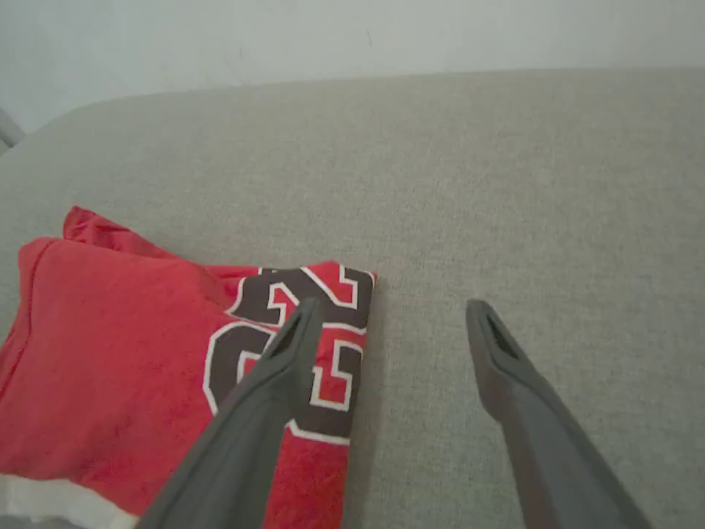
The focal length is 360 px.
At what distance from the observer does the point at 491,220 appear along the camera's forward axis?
23.7 centimetres

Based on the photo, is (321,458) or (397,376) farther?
(397,376)

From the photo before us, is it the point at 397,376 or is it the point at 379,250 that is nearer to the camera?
the point at 397,376

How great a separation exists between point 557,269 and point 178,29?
715 mm

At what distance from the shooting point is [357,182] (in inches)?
11.56

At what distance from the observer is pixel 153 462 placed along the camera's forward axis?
16.9cm

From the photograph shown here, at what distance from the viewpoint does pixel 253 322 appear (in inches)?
7.39

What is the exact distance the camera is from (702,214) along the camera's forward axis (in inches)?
8.02

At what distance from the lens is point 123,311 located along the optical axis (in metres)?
0.204

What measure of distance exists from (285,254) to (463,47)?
438 mm

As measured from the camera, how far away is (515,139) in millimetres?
296

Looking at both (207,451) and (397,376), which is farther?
(397,376)

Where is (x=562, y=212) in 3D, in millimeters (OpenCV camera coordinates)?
(140, -35, 228)

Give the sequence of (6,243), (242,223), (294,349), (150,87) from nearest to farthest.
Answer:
(294,349) < (242,223) < (6,243) < (150,87)

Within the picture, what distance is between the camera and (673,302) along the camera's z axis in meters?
0.173

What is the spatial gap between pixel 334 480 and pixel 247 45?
2.169ft

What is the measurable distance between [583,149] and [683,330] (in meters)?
0.166

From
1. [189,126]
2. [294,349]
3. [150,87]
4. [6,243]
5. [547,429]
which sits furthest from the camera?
[150,87]

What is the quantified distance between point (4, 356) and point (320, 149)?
0.263 m

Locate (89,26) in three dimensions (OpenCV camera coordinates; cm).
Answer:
(-47.5, -42.9, 68.3)

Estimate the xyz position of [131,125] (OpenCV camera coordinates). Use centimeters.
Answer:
(-28.4, -18.0, 49.5)

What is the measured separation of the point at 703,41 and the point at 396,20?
39.6cm

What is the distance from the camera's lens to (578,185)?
243mm
